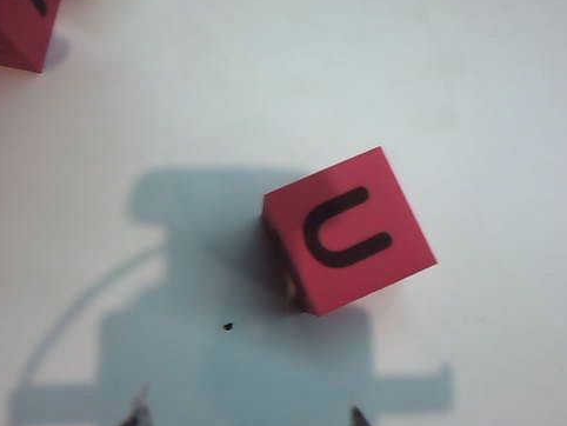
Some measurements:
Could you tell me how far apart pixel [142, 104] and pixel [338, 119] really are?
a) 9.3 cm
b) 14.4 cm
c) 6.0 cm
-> a) 9.3 cm
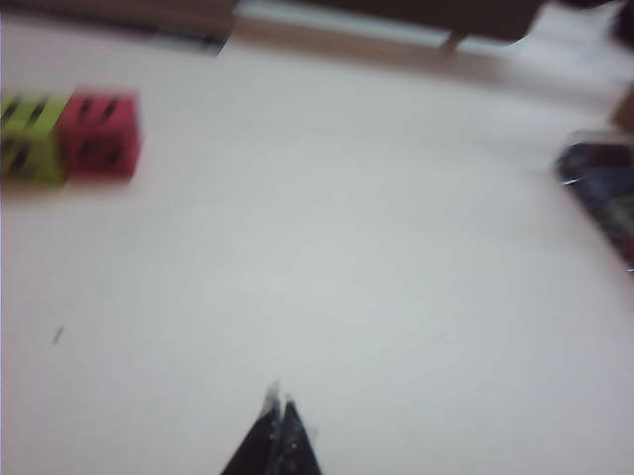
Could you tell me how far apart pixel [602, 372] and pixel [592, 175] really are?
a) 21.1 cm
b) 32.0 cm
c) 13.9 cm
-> a) 21.1 cm
